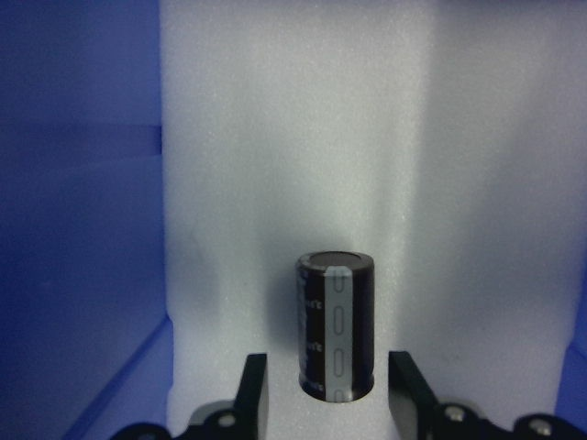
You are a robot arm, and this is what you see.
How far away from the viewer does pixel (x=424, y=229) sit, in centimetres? about 19.0 centimetres
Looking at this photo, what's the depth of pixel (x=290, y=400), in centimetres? about 12.2 centimetres
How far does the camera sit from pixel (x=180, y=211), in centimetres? about 19.3 centimetres
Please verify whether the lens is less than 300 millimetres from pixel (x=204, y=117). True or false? true
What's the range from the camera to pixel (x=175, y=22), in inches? about 7.0 inches
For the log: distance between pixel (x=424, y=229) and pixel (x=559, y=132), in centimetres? about 6.9 centimetres
